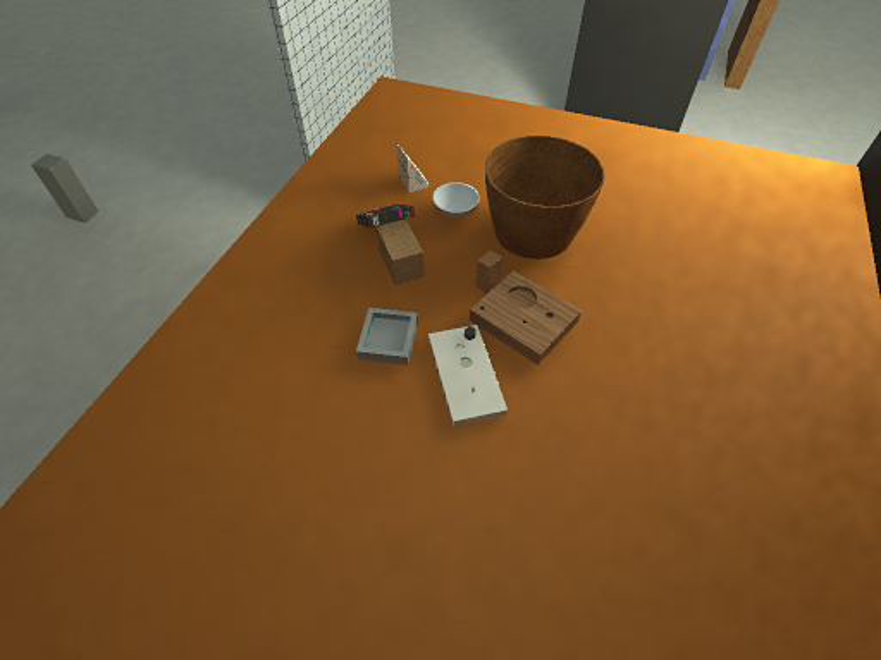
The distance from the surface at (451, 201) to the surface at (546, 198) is 18.3 centimetres.
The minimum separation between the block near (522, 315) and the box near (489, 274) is 1.3 centimetres.
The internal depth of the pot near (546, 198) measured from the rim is 13.8 centimetres.
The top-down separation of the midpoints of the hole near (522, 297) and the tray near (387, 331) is 22.6 centimetres.
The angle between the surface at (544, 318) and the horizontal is 2°.
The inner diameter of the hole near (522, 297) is 4.9 centimetres.
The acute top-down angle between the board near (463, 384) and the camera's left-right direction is 77°.
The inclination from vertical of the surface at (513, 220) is 10°.
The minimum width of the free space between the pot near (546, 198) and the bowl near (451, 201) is 3.0 centimetres.
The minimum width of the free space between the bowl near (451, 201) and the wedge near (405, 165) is 5.1 centimetres.
